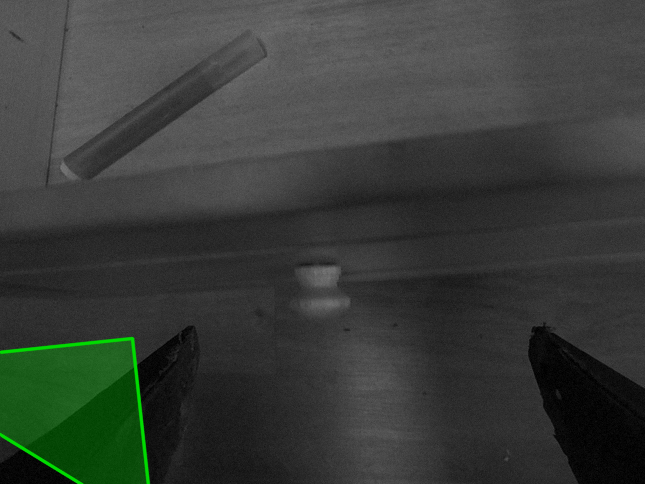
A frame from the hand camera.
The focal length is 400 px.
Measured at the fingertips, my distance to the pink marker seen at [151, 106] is 7.3in.
